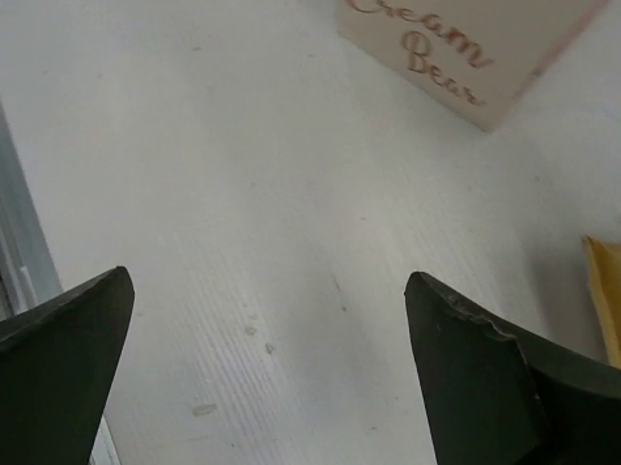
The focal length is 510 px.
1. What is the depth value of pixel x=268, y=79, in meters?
0.312 m
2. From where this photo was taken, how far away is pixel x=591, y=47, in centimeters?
29.8 cm
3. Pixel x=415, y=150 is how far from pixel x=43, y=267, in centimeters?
23.8 cm
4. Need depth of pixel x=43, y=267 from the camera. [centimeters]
31.3 cm
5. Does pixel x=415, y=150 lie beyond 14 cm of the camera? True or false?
true
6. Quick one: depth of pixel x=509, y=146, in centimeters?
29.6 cm
